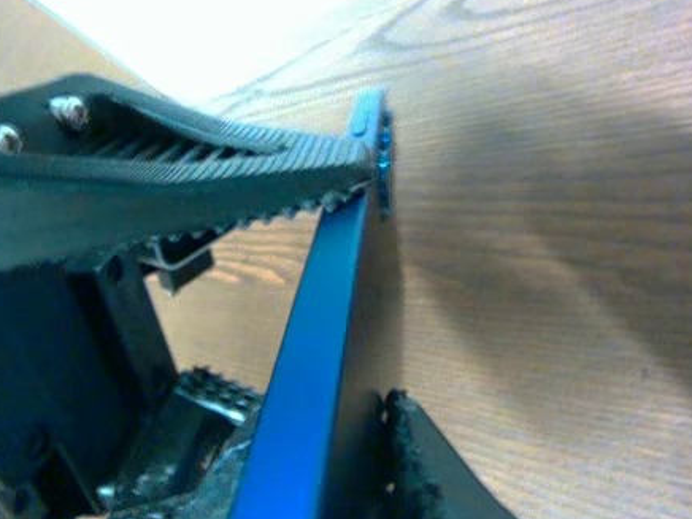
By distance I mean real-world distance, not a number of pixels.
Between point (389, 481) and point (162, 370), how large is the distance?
0.338 ft

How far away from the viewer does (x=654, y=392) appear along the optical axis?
0.216 metres

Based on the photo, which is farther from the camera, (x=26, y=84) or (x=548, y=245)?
(x=26, y=84)

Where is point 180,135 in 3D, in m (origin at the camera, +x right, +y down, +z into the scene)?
(-0.032, -0.024, 0.099)

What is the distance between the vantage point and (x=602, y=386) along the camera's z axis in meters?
0.229

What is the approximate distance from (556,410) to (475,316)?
6.6 centimetres

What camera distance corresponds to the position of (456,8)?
426 millimetres

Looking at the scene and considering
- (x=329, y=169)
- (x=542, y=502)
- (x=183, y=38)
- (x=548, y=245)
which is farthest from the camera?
(x=183, y=38)

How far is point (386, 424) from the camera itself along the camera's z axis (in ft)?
0.294

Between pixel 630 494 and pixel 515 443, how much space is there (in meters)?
0.049

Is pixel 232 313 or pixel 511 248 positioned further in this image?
pixel 232 313

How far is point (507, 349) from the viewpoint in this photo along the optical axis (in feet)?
0.867

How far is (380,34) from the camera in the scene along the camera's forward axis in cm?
48.5

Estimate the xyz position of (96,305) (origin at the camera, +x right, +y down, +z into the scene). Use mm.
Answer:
(-64, 12, 128)

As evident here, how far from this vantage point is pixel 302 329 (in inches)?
2.97

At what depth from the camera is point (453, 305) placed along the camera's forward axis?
0.297m

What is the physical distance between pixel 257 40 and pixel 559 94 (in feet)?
1.553

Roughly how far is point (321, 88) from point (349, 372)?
0.480 m

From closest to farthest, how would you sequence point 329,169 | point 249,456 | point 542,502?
point 249,456
point 329,169
point 542,502

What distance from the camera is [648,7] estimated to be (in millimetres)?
304

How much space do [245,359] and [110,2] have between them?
0.589m

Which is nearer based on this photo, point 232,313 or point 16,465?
point 16,465

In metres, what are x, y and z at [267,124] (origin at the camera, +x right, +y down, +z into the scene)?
(-0.086, -0.147, 0.558)
